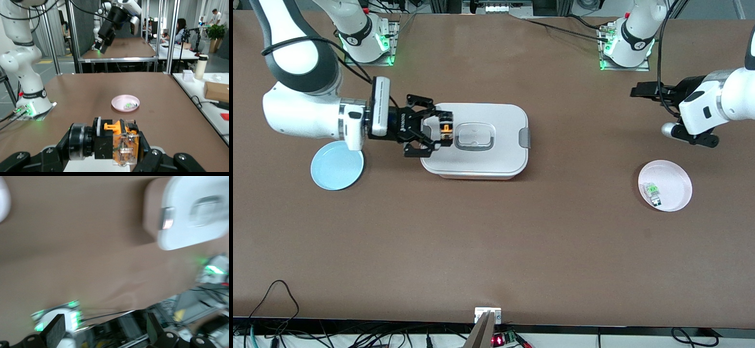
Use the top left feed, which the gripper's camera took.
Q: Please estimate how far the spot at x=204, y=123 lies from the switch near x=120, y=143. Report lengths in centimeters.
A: 77.2 cm
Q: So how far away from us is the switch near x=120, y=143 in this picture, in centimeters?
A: 12.5 cm
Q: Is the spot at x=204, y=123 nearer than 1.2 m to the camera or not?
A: yes
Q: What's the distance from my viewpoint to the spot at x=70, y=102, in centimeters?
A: 96.1 cm
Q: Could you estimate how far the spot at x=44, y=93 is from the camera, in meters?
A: 0.842 m
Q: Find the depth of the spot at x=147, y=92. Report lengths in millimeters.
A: 1054 mm
